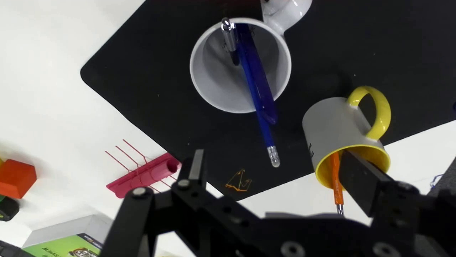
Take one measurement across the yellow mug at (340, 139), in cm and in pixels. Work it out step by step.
Physical span: about 8.9 cm
Edge pixels: (309, 150), (389, 124)
Span in the image = sqrt((389 - 309)^2 + (150 - 124)^2) = 84 px
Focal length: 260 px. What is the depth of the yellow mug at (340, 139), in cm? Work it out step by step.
Distance from the camera = focal length * physical span / span in the image = 260 * 8.9 / 84 = 27.5 cm
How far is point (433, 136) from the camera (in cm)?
37.9
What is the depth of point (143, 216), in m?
0.093
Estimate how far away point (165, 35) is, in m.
0.311
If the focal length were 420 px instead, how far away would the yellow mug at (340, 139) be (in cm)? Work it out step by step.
Distance from the camera = focal length * physical span / span in the image = 420 * 8.9 / 84 = 44.5 cm
